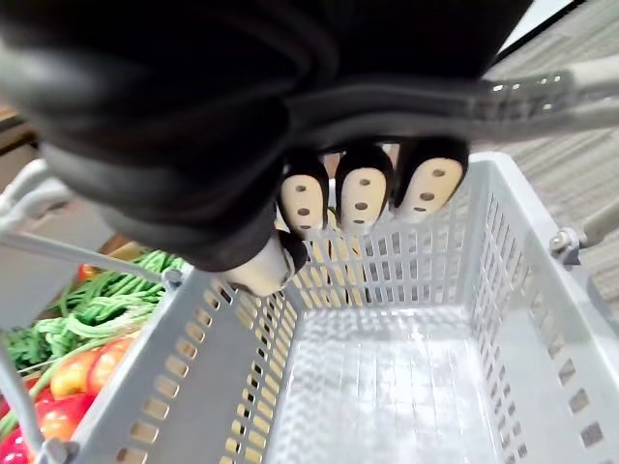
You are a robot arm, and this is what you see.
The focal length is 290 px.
[request] is the point at (338, 409) closer than 0.6 meters to the camera
Reply YES or NO.
[reply] YES
[request] camera to the point at (212, 293) distance pls
A rough figure will do.
[reply] 0.25 meters
[request] Which of the point at (427, 432) and the point at (386, 343) is at the greater distance from the camera?
[reply] the point at (386, 343)
[request] Camera-to-point at (284, 96) range? A rough figure will do.
[reply] 0.06 meters
[request] Is the point at (401, 410) or the point at (498, 272) the nearer one?
[reply] the point at (498, 272)
[request] Give me the direct distance from the point at (386, 343) to the point at (498, 272). A rough figure will do.
[reply] 0.16 meters
